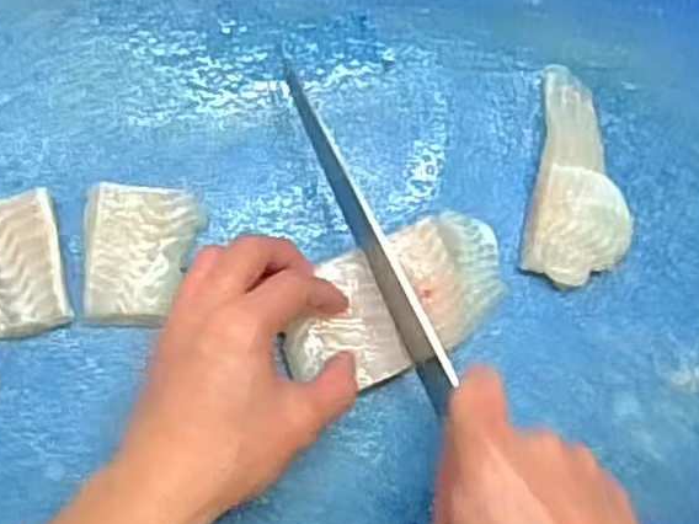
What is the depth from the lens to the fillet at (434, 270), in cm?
45.7
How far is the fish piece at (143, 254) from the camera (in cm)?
44.3
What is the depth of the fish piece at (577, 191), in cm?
47.9
